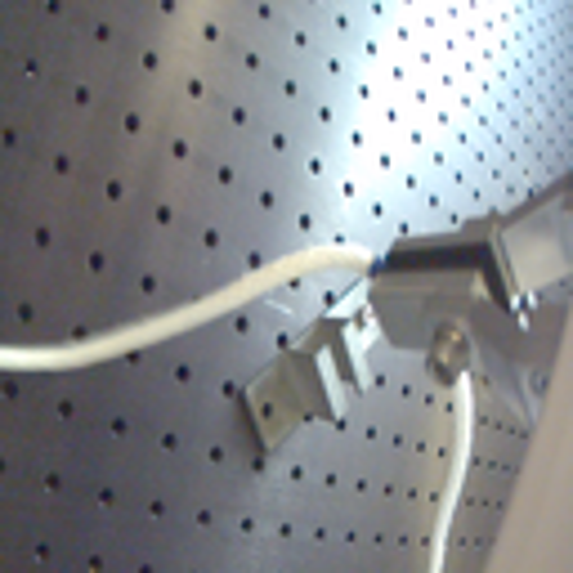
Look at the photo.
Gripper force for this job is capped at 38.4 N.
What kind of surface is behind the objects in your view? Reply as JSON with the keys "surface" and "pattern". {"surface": "grey metallic panel", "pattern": "rows of small dark holes"}
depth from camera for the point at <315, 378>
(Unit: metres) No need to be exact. 0.23
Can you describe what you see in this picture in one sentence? A grey metal device with pale cords running from it sits by a bent metal piece against a shiny panel dotted with rows of small holes.
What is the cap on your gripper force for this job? 38.4 N
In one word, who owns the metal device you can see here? Unknown
